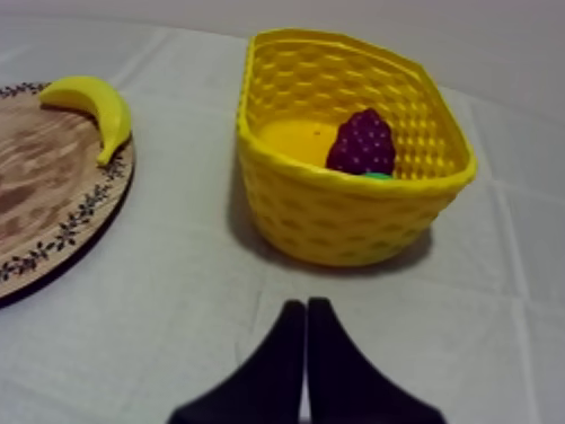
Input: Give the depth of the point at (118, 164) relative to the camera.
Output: 0.370 m
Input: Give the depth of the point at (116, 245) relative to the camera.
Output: 0.324 m
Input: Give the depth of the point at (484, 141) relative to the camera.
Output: 0.520 m
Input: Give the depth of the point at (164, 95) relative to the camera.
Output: 0.476 m
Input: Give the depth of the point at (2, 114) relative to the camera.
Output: 0.410 m
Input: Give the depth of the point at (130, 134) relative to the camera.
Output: 0.395 m
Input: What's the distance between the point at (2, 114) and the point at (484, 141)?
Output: 0.585 m
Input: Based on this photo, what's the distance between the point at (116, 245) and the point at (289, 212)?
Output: 0.139 m
